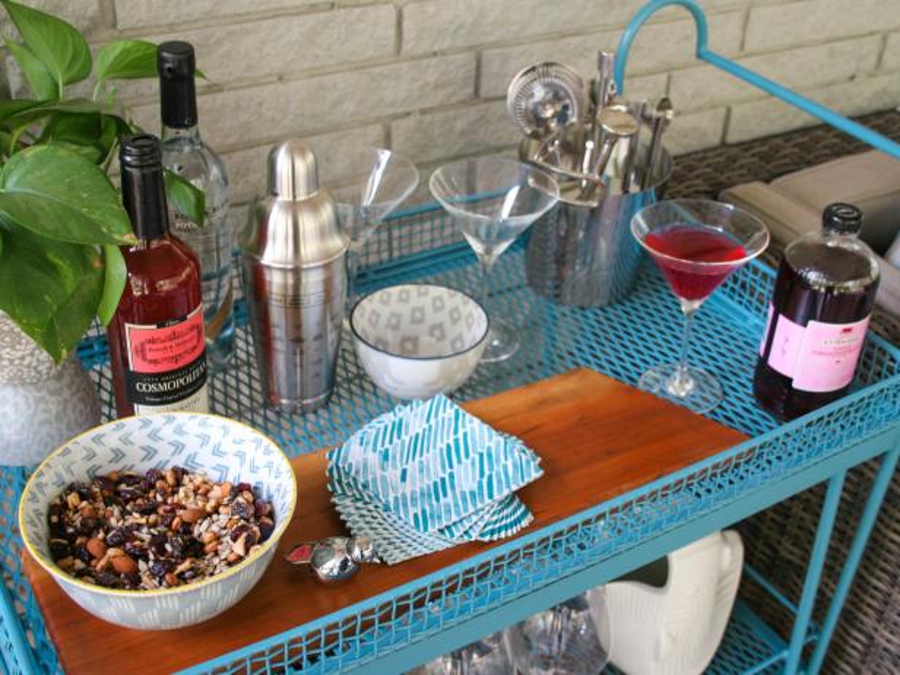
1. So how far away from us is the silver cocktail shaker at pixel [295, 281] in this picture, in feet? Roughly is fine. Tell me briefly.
4 feet, roughly.
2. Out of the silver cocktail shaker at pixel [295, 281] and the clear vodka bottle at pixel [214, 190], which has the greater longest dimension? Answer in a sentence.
That would be the clear vodka bottle.
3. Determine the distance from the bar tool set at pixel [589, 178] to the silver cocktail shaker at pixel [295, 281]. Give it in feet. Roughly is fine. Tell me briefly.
approx 1 foot
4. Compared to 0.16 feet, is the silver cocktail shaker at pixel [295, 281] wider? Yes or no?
yes
